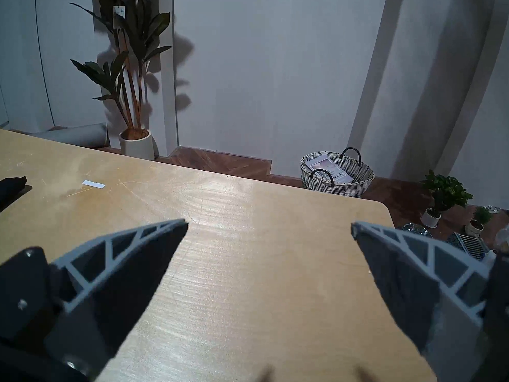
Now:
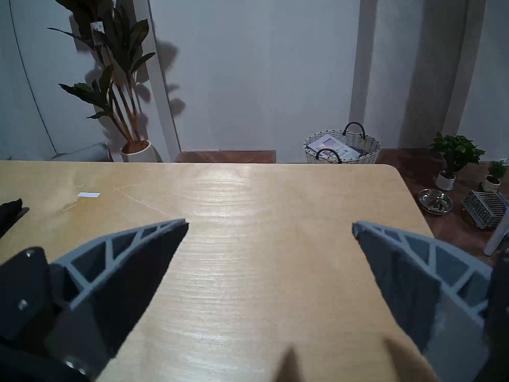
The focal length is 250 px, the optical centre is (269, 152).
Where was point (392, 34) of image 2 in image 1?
[403, 69]
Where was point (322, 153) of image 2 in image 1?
[317, 173]
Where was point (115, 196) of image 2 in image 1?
[120, 191]
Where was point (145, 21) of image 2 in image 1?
[167, 14]
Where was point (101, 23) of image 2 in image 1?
[123, 8]
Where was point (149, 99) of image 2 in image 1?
[156, 90]
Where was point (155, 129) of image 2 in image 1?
[157, 120]
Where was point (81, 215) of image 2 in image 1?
[84, 204]
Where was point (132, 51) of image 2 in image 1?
[149, 41]
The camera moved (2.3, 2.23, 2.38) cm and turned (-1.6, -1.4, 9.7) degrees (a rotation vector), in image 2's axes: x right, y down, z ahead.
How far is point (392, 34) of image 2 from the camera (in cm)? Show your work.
Match in image 1: (403, 69)
Lens distortion: too large to triangulate
Depth ≈ 154.0 cm
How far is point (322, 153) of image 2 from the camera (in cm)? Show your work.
Match in image 1: (317, 173)
Lens distortion: small
With the camera's turn undone = (317, 173) rotated by (1.6, 1.4, -9.7) degrees = (326, 157)
Parallax in x = 326 − 322 = 4 px, too small to triangulate
Depth ≈ 132.3 cm
